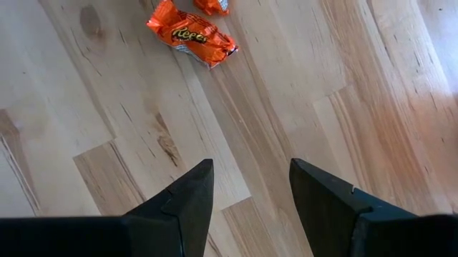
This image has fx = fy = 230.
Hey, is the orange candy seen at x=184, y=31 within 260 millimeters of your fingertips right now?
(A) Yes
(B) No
A
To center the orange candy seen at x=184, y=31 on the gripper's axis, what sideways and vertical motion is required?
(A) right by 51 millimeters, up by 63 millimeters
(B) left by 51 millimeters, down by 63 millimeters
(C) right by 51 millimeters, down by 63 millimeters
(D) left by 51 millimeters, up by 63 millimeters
D
